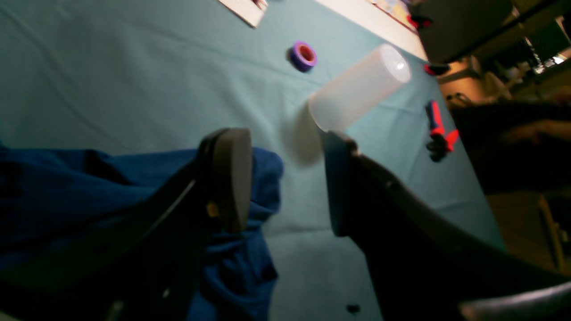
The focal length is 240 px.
Q: Tell me the distance from the camera to the point at (137, 89). In cm, please.
A: about 25.3 cm
Q: Range to the point at (228, 140)? In cm, please.
A: about 8.7 cm
Q: Need depth of the point at (320, 265) from the camera. In cm, please.
A: about 30.7 cm
Q: Estimate the camera's range to the shirt located at (111, 187). In cm, please.
A: about 18.0 cm
